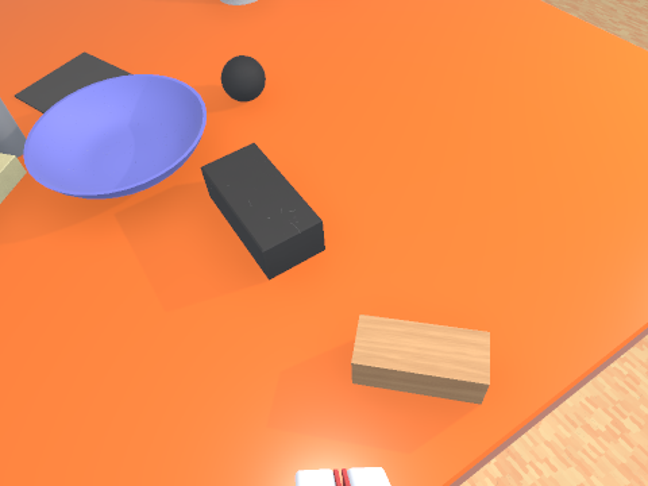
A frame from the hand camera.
**Determine whether the tile at (68, 81) is positioned at a distance of less than 30 cm from the camera. (yes/no)**
No

**Tell me which of the ball at (243, 78) and the block at (421, 358) is more distant from the lens.**
The ball, it's more distant.

**Quick one: depth of the bowl at (115, 137)? Round it.**
47 cm, roughly.

**am i right that pixel (636, 407) is further from camera than pixel (38, 57)
(yes/no)**
Yes

